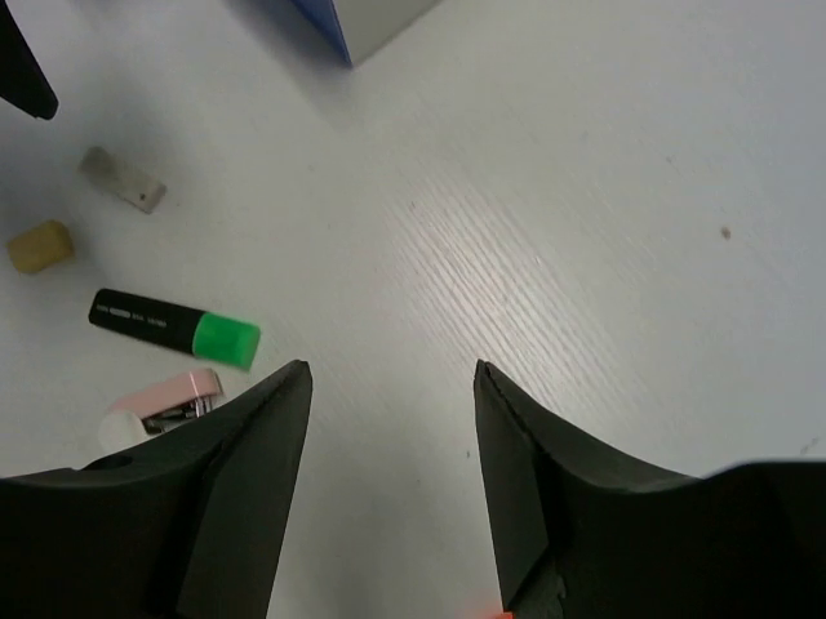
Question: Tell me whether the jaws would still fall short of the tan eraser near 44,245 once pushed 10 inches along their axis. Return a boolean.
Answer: False

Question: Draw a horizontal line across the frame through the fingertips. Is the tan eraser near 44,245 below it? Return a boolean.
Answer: False.

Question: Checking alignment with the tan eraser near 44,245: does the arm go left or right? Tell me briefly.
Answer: From the hand's current position, the tan eraser near 44,245 is to the left.

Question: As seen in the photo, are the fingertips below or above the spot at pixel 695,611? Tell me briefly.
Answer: The fingertips appear above the spot at pixel 695,611 in the photo.

